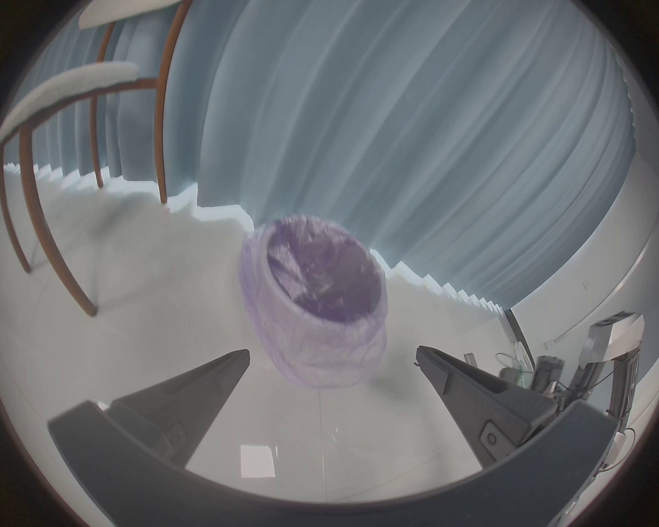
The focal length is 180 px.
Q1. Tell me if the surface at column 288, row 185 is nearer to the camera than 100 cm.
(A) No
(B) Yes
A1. B

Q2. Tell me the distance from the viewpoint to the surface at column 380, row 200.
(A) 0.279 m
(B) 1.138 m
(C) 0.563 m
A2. C

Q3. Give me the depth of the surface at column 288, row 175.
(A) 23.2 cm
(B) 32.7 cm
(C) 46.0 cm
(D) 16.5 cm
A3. C

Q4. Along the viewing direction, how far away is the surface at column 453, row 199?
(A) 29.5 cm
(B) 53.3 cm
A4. B

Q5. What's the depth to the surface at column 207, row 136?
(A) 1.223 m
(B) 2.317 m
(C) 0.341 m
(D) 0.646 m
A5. C

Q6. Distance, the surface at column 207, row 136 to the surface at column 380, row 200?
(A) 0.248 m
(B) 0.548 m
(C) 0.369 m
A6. B

